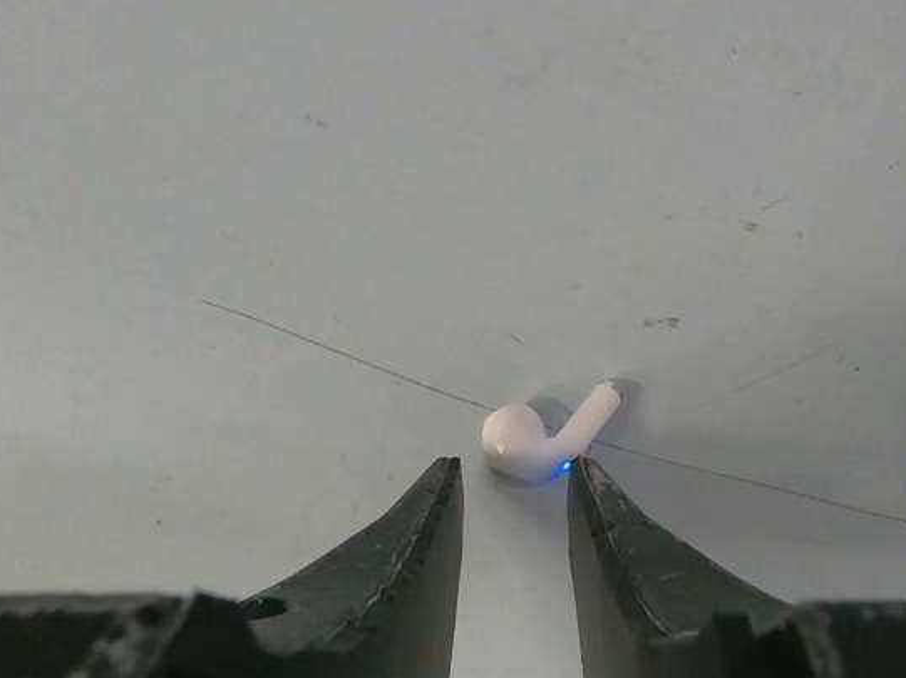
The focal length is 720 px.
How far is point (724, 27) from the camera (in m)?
0.136
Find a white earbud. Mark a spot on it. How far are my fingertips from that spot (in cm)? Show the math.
Where the fingertips would meet: pixel (514, 473), depth ~ 14.9 cm
White earbud: pixel (528, 454), depth ~ 15.7 cm
Forward = object depth - fingertip depth = 15.7 - 14.9 = 0.8 cm
Right of the fingertips ~ 0.3 cm
Down from the fingertips ~ -0.3 cm
Total distance = sqrt(forward**2 + right**2 + down**2) = sqrt(0.8**2 + 0.3**2 + (-0.3)**2) = 0.9 cm
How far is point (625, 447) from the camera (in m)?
0.162
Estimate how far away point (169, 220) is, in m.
0.139
